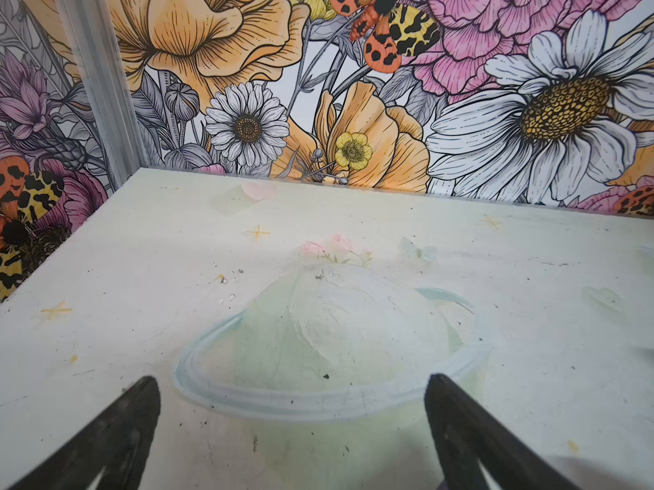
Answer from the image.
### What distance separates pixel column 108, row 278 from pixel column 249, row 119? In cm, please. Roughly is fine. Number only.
28

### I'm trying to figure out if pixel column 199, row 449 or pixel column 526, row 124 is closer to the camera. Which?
pixel column 199, row 449

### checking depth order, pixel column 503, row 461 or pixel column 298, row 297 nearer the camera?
pixel column 503, row 461

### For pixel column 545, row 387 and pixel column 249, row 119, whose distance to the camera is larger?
pixel column 249, row 119

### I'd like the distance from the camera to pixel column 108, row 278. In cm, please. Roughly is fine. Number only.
24

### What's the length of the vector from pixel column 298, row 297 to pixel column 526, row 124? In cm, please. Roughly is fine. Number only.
42

